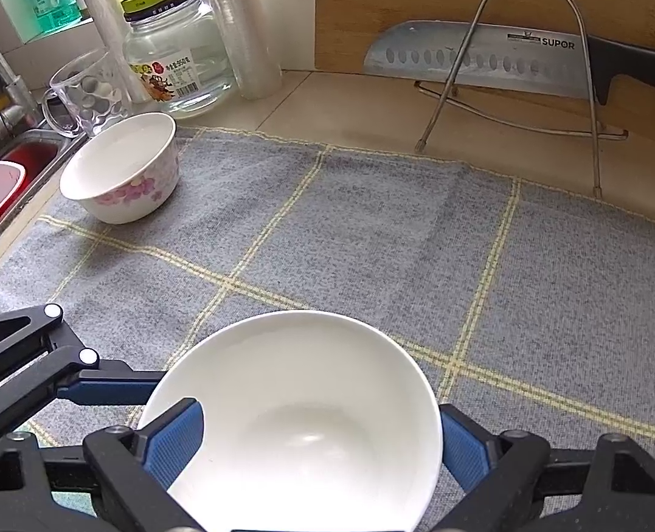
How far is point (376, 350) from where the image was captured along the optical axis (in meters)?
0.148

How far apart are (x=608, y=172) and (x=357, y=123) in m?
0.218

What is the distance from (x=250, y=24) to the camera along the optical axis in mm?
397

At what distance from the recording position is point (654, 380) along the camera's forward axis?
0.650 ft

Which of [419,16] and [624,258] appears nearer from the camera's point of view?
[624,258]

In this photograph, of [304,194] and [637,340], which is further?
[304,194]

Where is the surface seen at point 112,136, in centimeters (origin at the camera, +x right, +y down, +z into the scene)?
(-19.5, -12.2, 37.1)

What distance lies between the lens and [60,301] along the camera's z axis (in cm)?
31.5

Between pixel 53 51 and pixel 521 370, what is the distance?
2.735ft

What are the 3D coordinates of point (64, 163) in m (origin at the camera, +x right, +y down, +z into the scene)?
(-0.313, -0.128, 0.467)

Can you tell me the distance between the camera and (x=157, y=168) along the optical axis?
0.322 metres

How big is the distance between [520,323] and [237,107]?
0.355 meters

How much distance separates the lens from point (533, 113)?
354mm

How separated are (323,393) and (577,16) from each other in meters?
0.264

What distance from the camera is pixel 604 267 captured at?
9.87 inches

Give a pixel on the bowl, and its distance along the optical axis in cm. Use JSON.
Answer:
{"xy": [297, 428], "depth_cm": 15.2}

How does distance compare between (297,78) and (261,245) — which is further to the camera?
(297,78)

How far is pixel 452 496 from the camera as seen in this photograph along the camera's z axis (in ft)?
0.560
